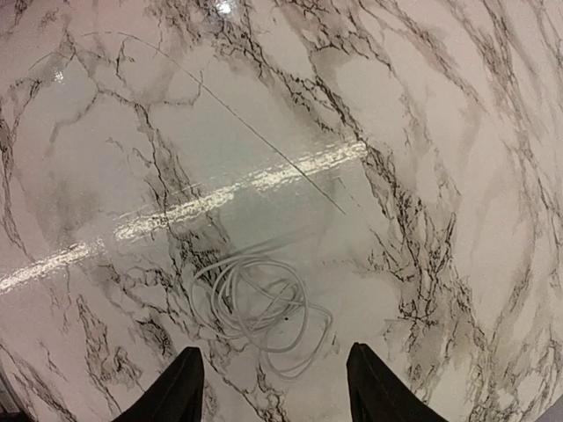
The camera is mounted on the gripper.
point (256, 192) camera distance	16.9 cm
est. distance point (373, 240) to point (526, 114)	18.3 cm
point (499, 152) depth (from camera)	18.4 cm
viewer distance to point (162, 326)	16.6 cm
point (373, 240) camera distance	17.6 cm
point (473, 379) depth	18.7 cm
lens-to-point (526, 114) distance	18.7 cm
